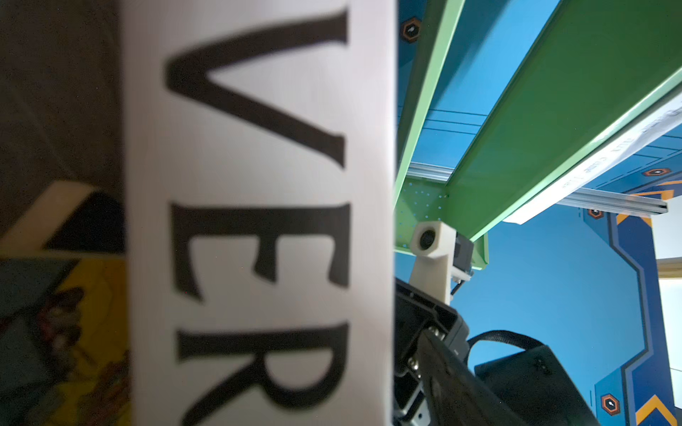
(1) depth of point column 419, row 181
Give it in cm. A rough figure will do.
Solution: ~62cm
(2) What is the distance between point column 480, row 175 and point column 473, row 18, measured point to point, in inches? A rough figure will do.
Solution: ~10in
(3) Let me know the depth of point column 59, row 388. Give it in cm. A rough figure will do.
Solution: ~6cm
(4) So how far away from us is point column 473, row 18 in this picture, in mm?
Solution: ~389mm
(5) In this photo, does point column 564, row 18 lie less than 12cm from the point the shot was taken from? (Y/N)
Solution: N
